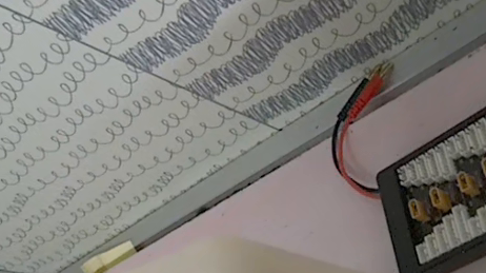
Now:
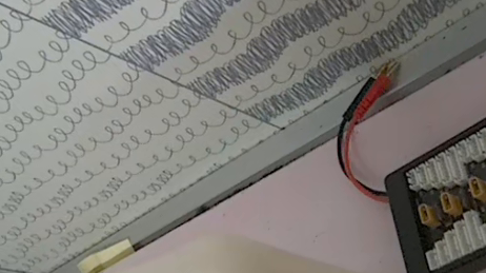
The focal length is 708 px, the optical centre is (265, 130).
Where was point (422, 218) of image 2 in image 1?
[412, 213]
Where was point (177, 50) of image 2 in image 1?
[174, 51]
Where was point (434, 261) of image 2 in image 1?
[424, 255]
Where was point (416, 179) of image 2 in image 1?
[406, 176]
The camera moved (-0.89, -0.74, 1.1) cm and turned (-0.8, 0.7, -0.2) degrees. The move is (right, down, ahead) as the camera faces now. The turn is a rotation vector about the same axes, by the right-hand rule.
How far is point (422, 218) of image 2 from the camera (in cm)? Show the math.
Same point in image 1: (412, 213)
Lens distortion: small, but non-square pixels can throw off triangulation
Depth ≈ 40.0 cm
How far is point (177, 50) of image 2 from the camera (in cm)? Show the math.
Same point in image 1: (174, 51)
Lens distortion: small, but non-square pixels can throw off triangulation
Depth ≈ 46.1 cm
